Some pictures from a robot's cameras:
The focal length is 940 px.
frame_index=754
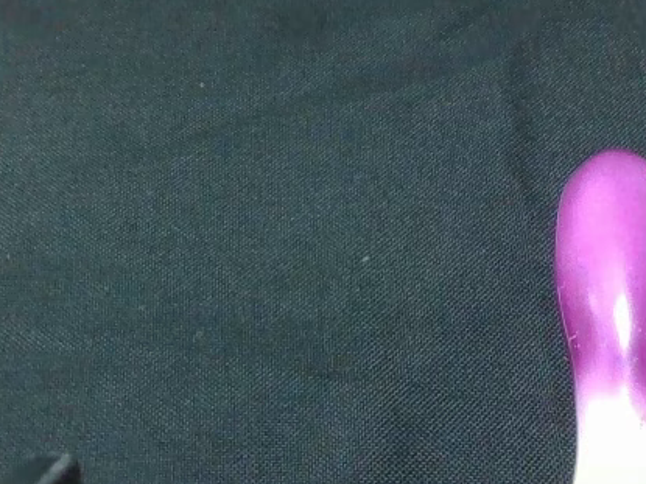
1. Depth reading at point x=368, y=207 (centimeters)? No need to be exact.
44 cm.
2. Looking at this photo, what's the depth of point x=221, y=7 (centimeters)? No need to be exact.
51 cm.
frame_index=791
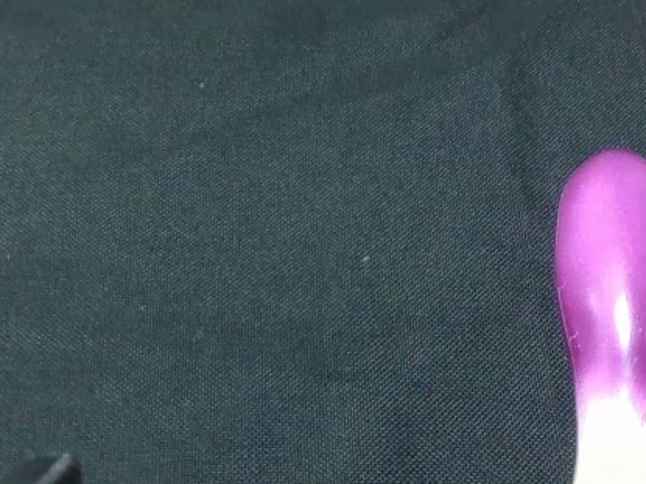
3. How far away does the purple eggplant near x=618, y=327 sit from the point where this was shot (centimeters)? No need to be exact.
35 cm.
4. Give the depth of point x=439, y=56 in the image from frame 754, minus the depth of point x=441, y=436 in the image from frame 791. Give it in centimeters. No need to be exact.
11 cm.
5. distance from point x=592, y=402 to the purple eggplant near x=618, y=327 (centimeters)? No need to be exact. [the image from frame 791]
3 cm.
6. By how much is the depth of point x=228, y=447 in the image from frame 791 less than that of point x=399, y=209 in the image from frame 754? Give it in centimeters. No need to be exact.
6 cm.
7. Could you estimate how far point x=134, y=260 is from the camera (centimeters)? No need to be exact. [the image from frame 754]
43 cm.
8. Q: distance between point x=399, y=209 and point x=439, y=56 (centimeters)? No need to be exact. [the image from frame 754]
10 cm.
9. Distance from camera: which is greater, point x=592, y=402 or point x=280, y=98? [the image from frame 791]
Point x=280, y=98.
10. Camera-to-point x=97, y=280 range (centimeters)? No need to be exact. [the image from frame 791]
42 cm.
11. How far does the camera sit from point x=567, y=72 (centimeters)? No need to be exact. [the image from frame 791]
48 cm.
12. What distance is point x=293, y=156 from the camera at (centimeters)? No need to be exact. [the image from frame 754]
46 cm.
